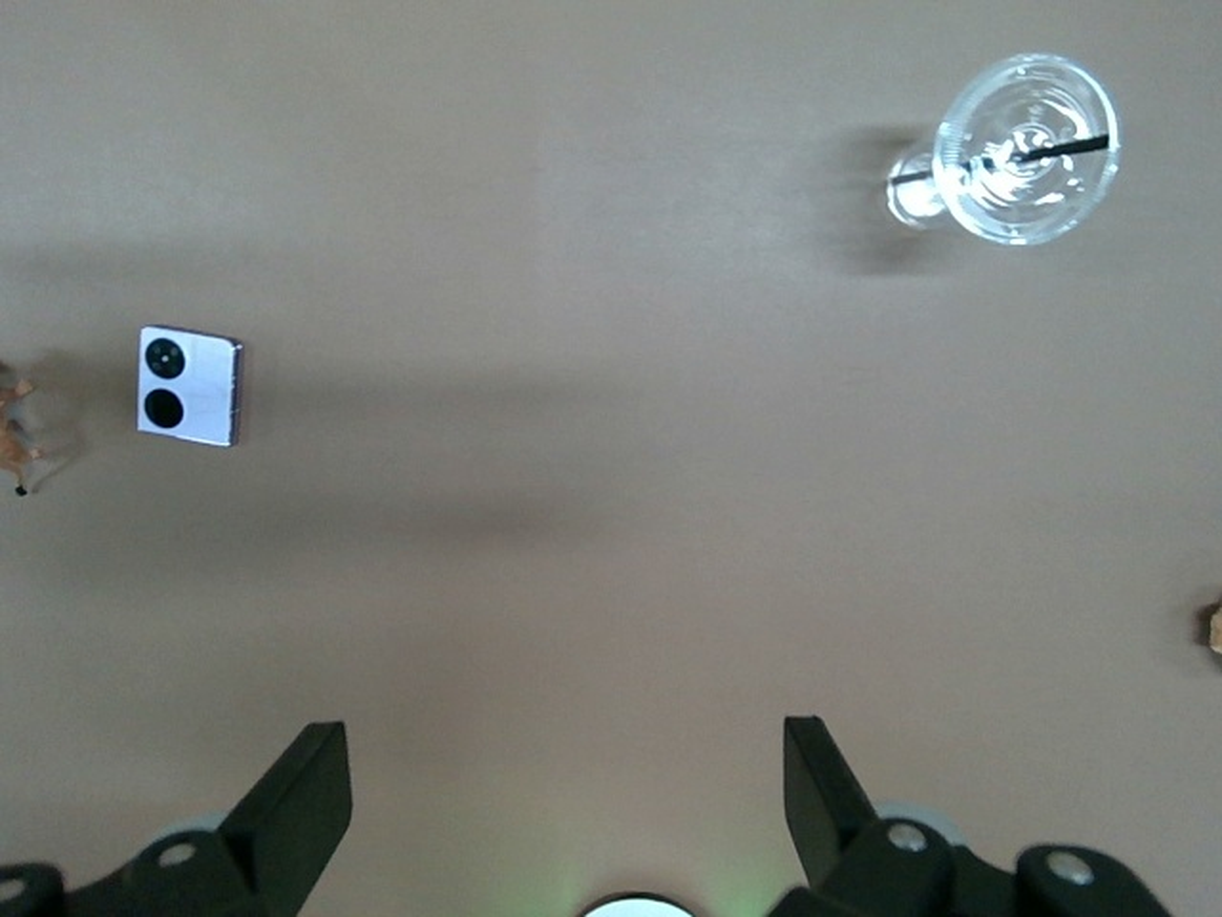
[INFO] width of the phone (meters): 0.078
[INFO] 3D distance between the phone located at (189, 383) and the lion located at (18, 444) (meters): 0.166
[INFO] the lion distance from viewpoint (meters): 0.596
